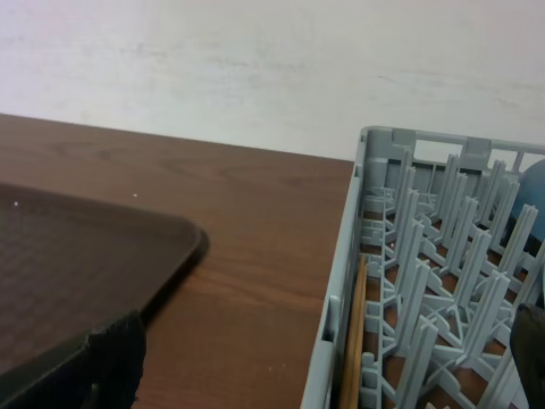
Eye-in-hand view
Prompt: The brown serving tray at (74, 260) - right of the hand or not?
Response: No

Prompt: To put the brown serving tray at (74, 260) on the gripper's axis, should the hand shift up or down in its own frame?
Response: Down

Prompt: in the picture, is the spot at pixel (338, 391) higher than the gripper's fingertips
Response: No

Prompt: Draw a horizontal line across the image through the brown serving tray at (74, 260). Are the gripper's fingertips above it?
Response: No

